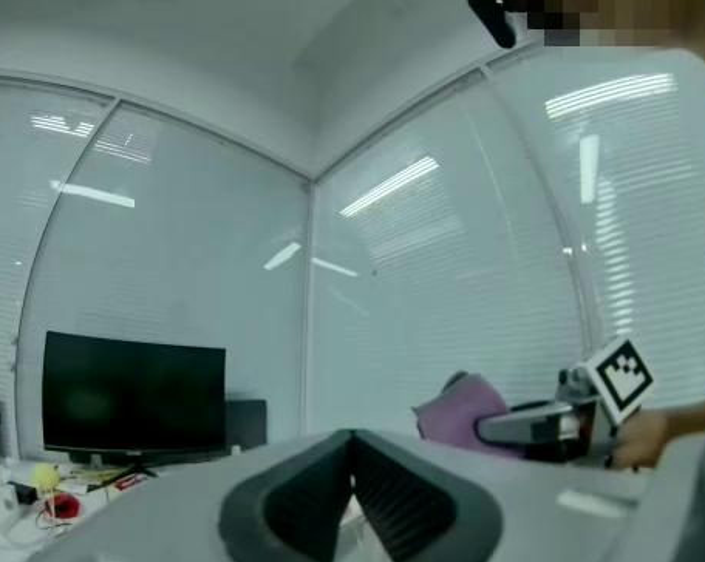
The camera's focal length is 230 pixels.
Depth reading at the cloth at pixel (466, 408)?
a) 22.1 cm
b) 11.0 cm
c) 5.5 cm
a
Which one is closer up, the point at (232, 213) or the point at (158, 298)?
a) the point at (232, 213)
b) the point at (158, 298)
b
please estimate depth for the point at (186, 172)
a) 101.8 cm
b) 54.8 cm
a
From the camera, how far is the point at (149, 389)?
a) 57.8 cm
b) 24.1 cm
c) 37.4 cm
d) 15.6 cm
a
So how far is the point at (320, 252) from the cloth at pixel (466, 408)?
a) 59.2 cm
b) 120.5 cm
b
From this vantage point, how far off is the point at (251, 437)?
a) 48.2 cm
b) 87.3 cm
b
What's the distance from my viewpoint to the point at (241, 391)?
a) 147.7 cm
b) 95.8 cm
b
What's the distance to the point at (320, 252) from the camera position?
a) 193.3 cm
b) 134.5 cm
b
